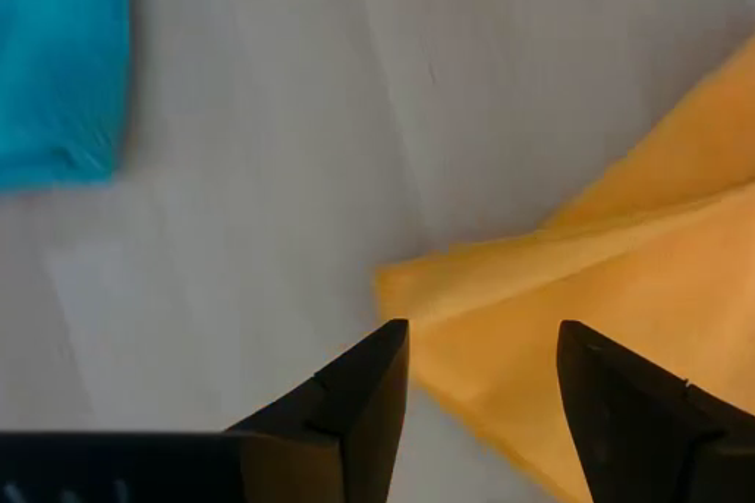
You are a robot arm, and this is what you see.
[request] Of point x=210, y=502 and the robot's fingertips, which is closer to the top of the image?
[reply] The robot's fingertips are closer to the top edge than point x=210, y=502.
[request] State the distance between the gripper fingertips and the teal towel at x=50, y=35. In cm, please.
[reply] About 17.9 cm straight-line.
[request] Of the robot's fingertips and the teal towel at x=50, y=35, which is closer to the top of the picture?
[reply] The teal towel at x=50, y=35 is nearer the top of the picture than the robot's fingertips.
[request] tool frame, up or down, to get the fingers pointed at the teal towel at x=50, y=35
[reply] Shift up.
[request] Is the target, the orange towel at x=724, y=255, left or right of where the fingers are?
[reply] Right!
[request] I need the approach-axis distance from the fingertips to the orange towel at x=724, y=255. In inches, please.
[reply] 2.8 in.
